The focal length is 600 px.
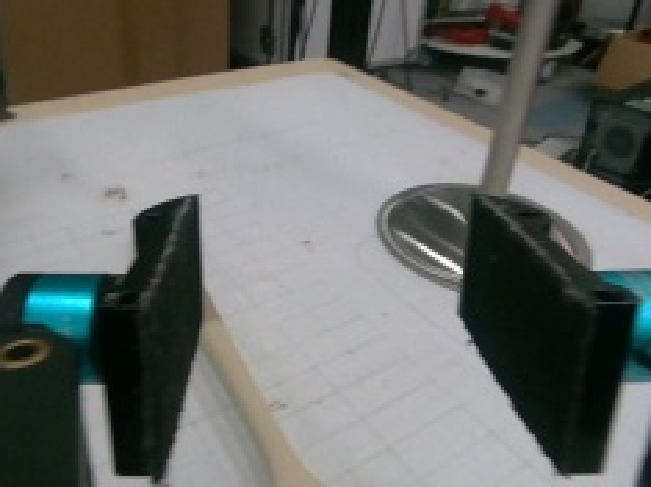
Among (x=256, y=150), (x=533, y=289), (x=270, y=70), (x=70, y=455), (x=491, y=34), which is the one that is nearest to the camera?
(x=70, y=455)

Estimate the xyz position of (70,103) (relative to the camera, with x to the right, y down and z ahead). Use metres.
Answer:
(-0.284, -0.156, 0.642)

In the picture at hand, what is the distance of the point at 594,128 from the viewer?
67.29 inches

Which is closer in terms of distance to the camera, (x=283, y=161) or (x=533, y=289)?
(x=533, y=289)

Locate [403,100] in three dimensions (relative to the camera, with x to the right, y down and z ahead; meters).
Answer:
(0.086, -0.162, 0.685)

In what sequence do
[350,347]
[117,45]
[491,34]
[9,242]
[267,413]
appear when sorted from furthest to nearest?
[491,34], [117,45], [9,242], [350,347], [267,413]

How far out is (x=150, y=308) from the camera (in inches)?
2.76

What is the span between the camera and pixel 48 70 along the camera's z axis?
5.916ft

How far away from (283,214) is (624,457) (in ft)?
0.846

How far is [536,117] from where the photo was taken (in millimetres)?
2561

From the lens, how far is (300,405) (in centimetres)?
29.7

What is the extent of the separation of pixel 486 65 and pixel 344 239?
2.795 meters

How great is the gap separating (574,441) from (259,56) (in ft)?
8.133

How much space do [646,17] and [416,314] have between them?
3.599 metres

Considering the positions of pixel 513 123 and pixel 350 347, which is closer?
pixel 350 347

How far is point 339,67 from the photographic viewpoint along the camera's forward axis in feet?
2.693

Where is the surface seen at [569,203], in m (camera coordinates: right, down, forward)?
(0.194, -0.033, 0.500)

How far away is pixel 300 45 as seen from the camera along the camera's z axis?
59.99 inches

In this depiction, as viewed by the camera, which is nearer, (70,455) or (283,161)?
(70,455)

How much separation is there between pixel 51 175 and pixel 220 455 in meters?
0.305

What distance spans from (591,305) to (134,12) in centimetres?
203.0

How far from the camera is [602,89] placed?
8.932 ft

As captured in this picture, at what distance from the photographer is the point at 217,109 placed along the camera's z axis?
612 mm
